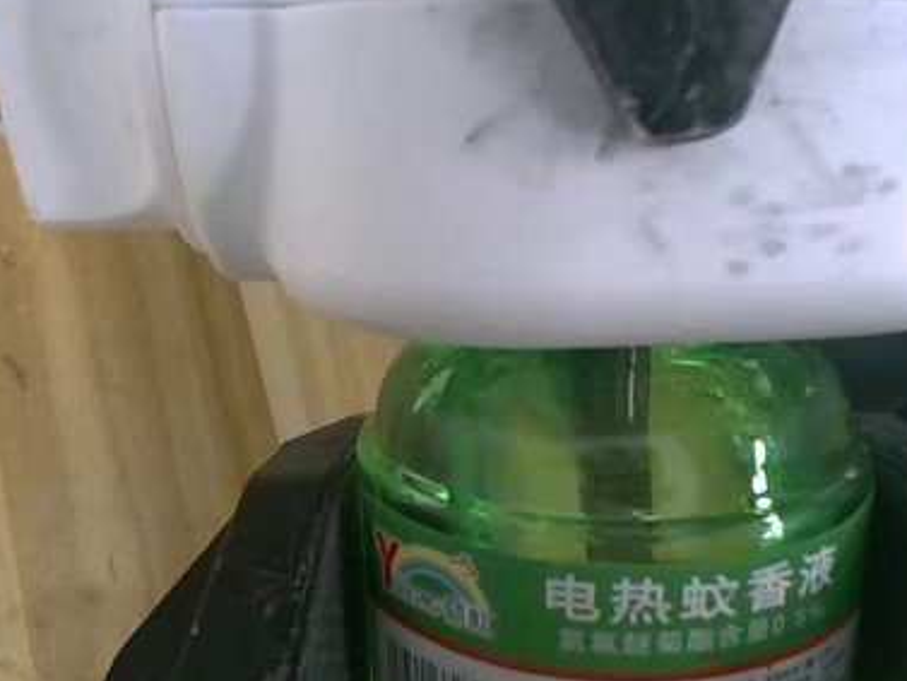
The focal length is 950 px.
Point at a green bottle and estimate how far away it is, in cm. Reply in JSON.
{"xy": [617, 537], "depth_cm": 6.2}
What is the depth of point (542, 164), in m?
0.06
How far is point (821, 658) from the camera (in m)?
0.07
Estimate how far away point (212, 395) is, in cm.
21.7
